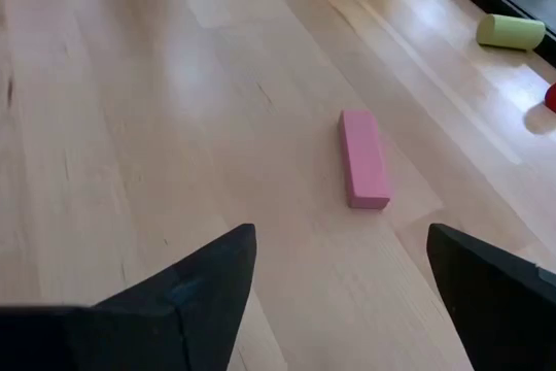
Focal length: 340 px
(1) Tell me whether the pink bar block sits left of the fingers. (yes/no)
Solution: no
(2) What forward advance puts the fingertips level with the pink bar block?
Solution: 12.0 cm
